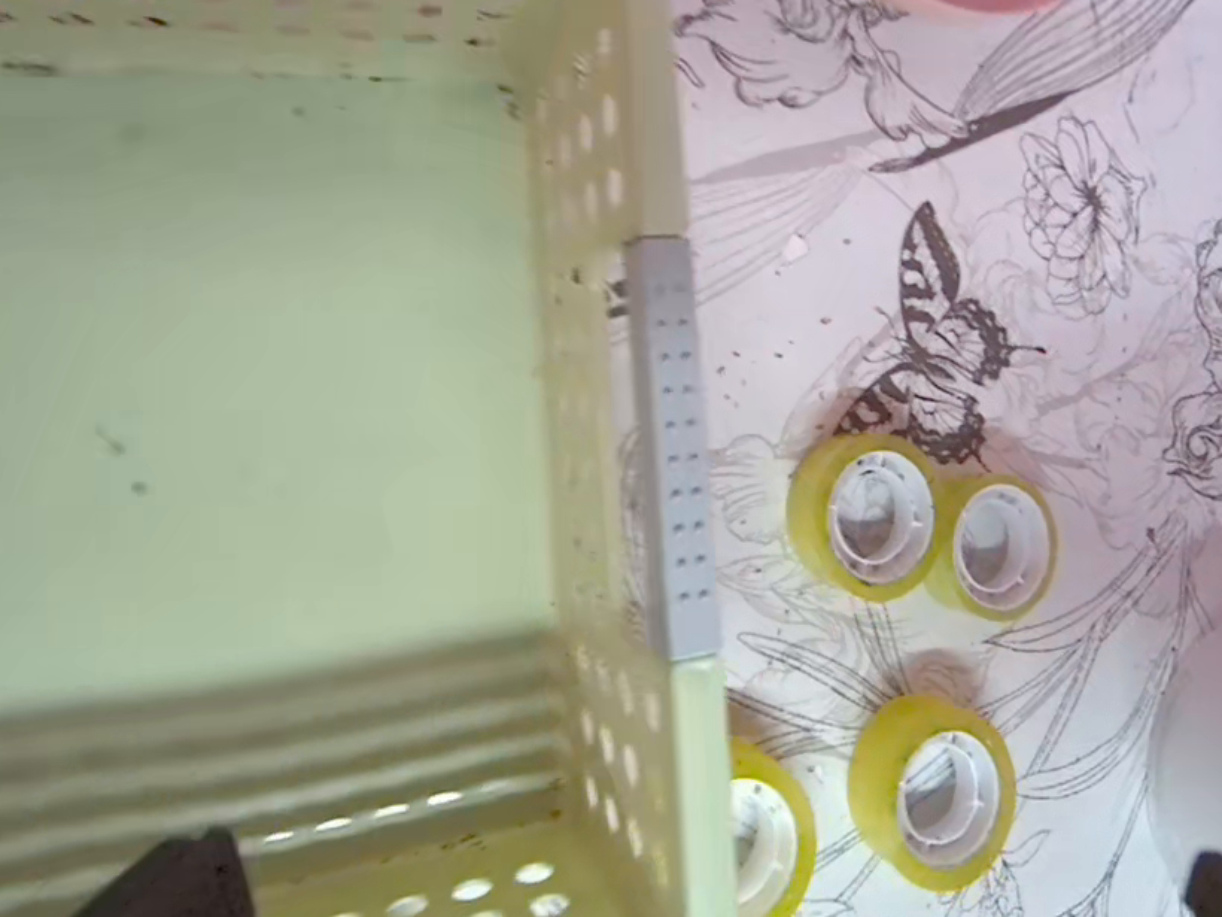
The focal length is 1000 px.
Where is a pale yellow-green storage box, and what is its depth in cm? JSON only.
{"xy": [23, 397], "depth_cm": 22.9}
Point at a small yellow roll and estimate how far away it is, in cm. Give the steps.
Position in the image: (936, 793)
Endpoints: (854, 754), (1009, 831)
Apparent size = √((1009 − 854)² + (831 − 754)²) = 173 px
Real size ≈ 5.1 cm
Distance from the camera = focal length × real size ÷ apparent size = 1000 × 5.1 ÷ 173 = 29.5 cm
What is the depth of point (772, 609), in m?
0.297
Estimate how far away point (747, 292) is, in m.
0.300
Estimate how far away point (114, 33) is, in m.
0.227
